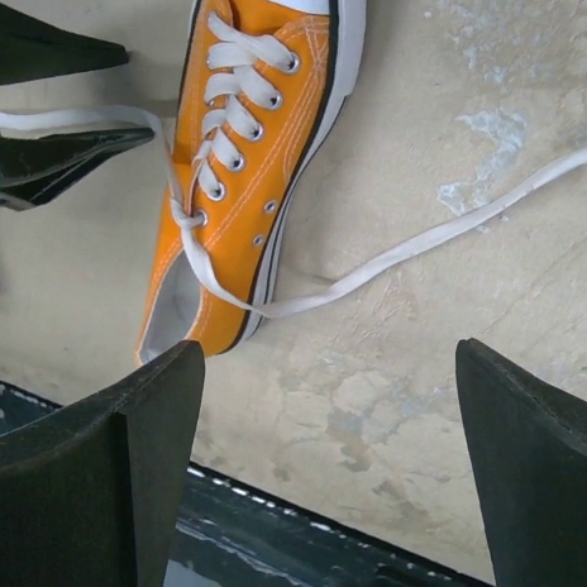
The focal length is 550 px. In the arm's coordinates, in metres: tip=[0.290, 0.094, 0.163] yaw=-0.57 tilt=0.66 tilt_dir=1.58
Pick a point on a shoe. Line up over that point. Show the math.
Shoe: at (277, 30)
Where the gripper would land: (450, 224)
Error right in the image ≈ -0.070 m
Error up in the image ≈ 0.089 m
Image right, in the arm's axes = (cos(yaw), sin(yaw)) = (cos(-0.57), sin(-0.57)) = (0.842, -0.540)
Image up, in the arm's axes = (-sin(yaw), cos(yaw)) = (0.540, 0.842)
Move = error right · image right + error up · image up = -0.070 · (0.842, -0.540) + 0.089 · (0.540, 0.842) = (-0.011, 0.113) m
Goal = tip + move = (0.290, 0.094) + (-0.011, 0.113) = (0.279, 0.207) m
Distance to move = √((-0.011)² + 0.113²) = 0.114 m
Lined up before moving (within 0.02 m)? 0.114 ≥ 0.02, so no
